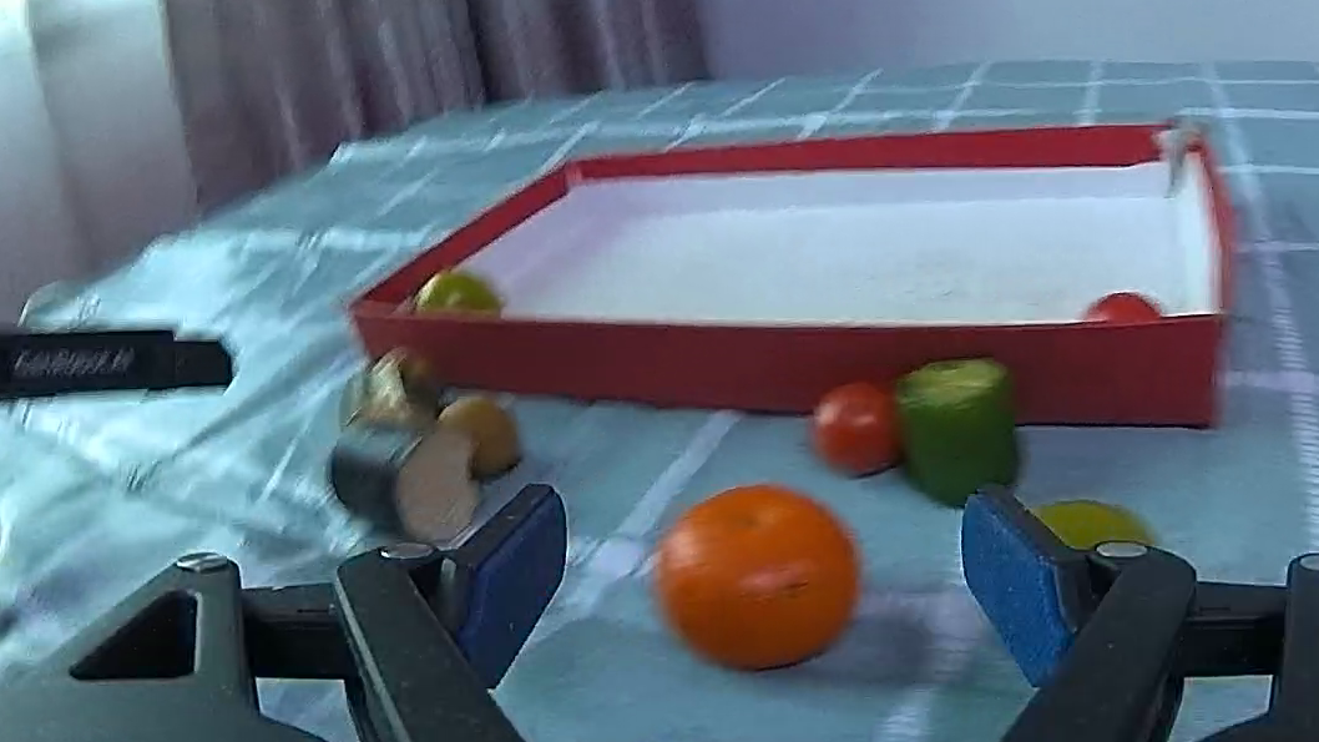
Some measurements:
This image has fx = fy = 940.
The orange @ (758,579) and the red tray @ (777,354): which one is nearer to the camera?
Closer: the orange
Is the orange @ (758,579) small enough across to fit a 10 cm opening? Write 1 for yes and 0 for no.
1
